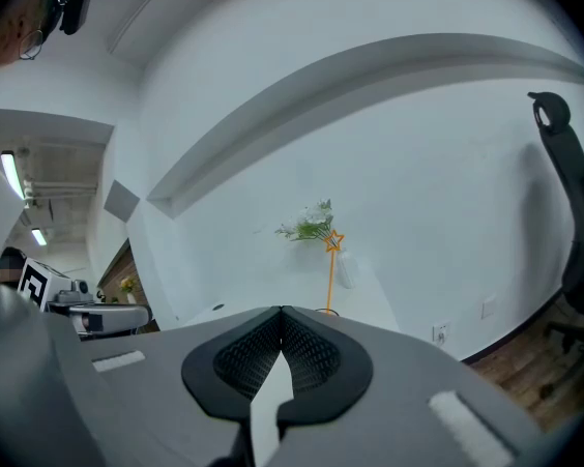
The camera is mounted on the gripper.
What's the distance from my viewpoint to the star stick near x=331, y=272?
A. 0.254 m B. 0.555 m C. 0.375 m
B

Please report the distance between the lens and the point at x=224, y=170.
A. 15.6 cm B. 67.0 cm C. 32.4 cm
B

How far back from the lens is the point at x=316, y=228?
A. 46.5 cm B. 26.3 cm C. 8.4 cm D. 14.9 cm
A

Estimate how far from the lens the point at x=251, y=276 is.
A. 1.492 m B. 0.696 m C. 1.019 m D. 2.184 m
B

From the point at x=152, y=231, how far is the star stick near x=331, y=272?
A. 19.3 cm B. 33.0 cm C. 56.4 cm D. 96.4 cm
D

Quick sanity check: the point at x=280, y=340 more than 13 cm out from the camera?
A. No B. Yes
A

